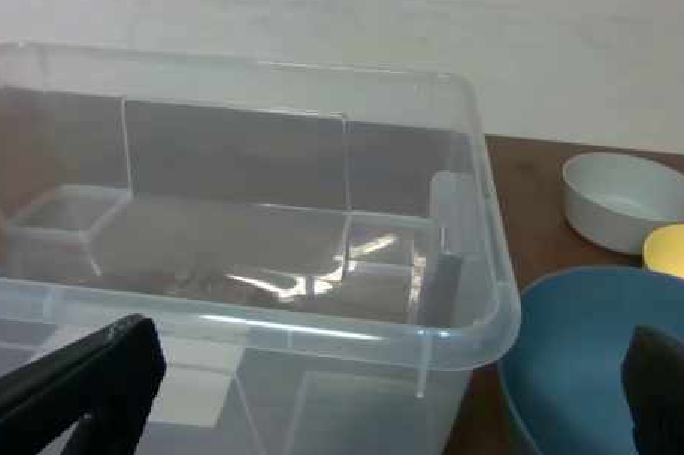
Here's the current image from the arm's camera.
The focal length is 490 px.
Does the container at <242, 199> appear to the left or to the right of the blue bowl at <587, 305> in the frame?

left

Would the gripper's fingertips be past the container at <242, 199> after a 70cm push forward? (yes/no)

Yes

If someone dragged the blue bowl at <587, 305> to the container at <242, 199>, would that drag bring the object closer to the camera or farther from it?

farther

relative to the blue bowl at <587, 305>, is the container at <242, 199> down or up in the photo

up

